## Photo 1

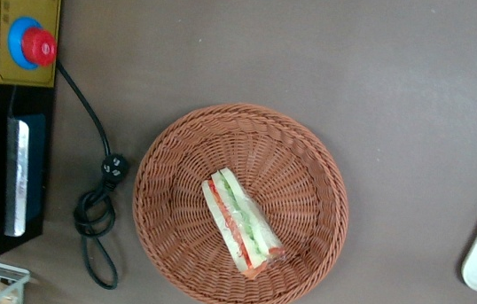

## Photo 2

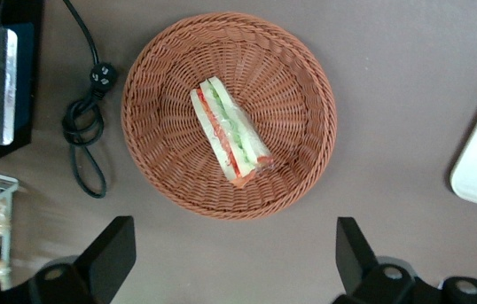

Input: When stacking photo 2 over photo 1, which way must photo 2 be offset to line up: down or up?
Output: down
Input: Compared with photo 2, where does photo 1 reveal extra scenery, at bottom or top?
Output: top
